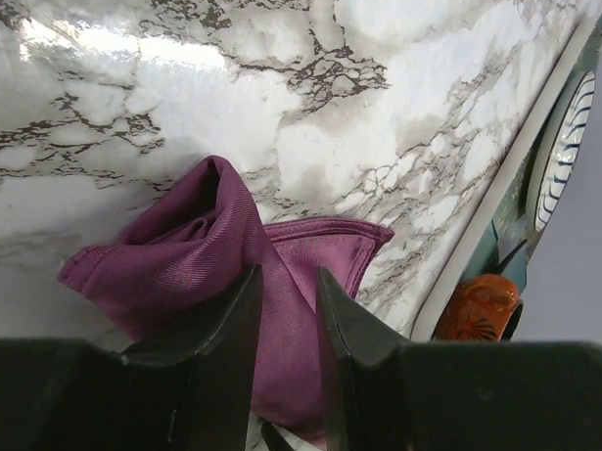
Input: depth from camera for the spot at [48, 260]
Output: Approximately 0.102m
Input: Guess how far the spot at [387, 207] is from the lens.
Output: Approximately 0.232m
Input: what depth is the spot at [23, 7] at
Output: Approximately 0.082m
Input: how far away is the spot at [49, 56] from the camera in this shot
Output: Approximately 0.088m
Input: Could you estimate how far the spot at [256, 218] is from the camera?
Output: Approximately 0.146m
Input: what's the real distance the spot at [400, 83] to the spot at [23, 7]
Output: Approximately 0.164m
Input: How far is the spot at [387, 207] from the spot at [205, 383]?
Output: Approximately 0.185m
